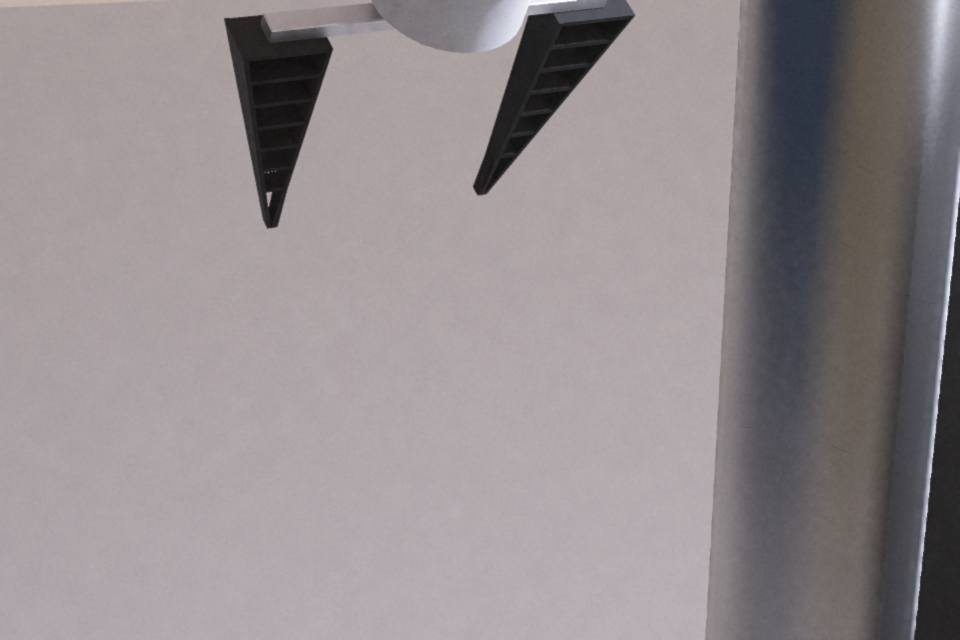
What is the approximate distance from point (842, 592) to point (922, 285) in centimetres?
7.2

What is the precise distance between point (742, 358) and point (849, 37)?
0.250 ft

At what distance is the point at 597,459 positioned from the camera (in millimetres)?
2917

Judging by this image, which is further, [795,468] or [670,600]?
[670,600]

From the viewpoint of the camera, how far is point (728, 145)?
4188mm

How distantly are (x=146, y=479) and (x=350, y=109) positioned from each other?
1663mm

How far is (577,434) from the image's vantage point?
9.789 ft

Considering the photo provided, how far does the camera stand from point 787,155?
366 millimetres

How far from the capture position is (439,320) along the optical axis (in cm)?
332.0

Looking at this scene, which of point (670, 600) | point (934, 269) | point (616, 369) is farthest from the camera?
point (616, 369)

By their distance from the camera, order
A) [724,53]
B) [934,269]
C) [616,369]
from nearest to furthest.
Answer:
[934,269], [616,369], [724,53]

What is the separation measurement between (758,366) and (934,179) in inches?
2.14

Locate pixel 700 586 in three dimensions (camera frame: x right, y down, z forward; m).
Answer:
(0.325, 0.393, 2.620)

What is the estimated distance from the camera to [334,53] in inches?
181.28

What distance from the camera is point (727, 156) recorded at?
4126 millimetres

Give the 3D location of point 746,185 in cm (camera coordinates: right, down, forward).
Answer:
(5.7, -2.9, 37.8)

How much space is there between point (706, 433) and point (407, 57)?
6.261 ft

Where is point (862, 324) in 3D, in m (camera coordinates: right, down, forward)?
(0.080, 0.001, 0.372)

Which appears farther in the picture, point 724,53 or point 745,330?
point 724,53

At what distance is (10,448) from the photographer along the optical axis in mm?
2846

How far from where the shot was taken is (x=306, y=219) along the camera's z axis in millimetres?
3686

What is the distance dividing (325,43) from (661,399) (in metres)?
2.544
